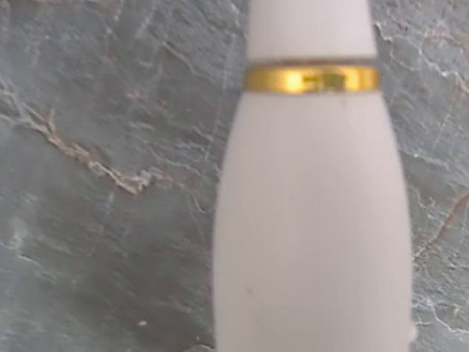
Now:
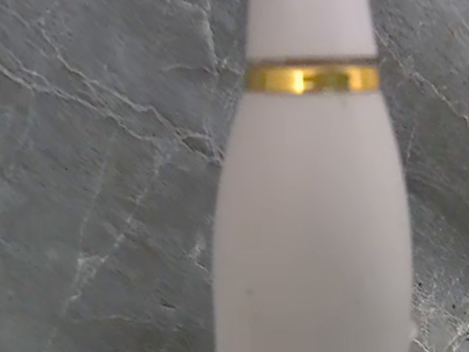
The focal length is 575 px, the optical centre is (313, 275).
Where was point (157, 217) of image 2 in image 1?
out of view
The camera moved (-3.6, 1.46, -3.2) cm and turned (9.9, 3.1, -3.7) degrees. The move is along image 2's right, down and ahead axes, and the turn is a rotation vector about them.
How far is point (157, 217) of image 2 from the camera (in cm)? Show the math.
In image 1: out of view, so can't triangulate
Depth by eye: about 13.9 cm
